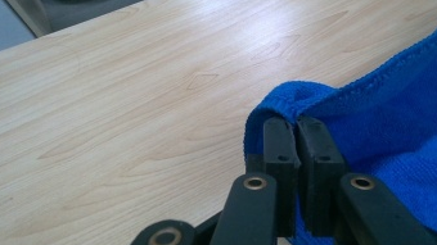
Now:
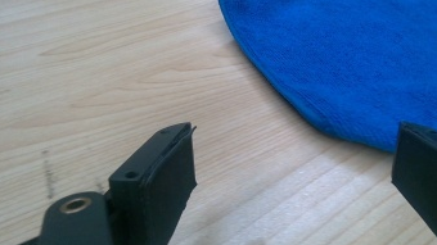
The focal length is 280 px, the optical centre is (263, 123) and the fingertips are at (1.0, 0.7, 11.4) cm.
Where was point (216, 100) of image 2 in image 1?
[187, 188]
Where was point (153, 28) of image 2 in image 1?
[135, 117]
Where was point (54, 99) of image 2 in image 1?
[49, 203]
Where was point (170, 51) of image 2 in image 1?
[149, 140]
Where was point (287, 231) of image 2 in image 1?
out of view
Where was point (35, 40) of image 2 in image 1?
[34, 143]
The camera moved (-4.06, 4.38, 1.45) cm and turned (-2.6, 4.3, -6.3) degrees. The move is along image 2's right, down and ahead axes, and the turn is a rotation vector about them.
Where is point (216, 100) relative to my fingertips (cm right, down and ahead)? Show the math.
Same point in image 1: (187, 188)
Lens distortion: small
Corrected for the turn = (187, 188) rotated by (2.6, -4.3, 6.3) degrees = (159, 166)
Shift in y = 166 - 100 = 66 px
Pixels from centre = 166 - 123 = 43 px
Depth = (focal length * move down - pixels from centre * move ahead) / shift = (280 * 4.38 - 43 * 1.45) / 66 = (1226.4 - 62.35) / 66 = 1164.05 / 66 = 17.6 cm
Right of the camera = (x - centre x) * depth / focal length = (216 - 263) * 17.6 / 280 = -3.0 cm
Down from the camera = (y - centre y) * depth / focal length = (100 - 123) * 17.6 / 280 = -1.4 cm
From the fingertips = (right, down, depth) - fingertips = (-3.0, -1.4, 17.6) - (1.0, 0.7, 11.4) = (-4.0, -2.1, 6.2) cm
Between the fingers? no
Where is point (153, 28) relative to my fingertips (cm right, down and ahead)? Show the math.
Same point in image 1: (135, 117)
Lens distortion: small
Corrected for the turn = (135, 117) rotated by (2.6, -4.3, 6.3) degrees = (110, 88)
Shift in y = 88 - 28 = 60 px
Pixels from centre = 88 - 123 = -35 px
Depth = (focal length * move down - pixels from centre * move ahead) / shift = (280 * 4.38 - (-35) * 1.45) / 60 = (1226.4 - (-50.75)) / 60 = 1277.15 / 60 = 21.3 cm
Right of the camera ≈ -8.5 cm
Down from the camera ≈ -7.3 cm
From the fingertips = (right, down, depth) - fingertips = (-8.5, -7.3, 21.3) - (1.0, 0.7, 11.4) = (-9.5, -8.0, 9.9) cm
Between the fingers? no
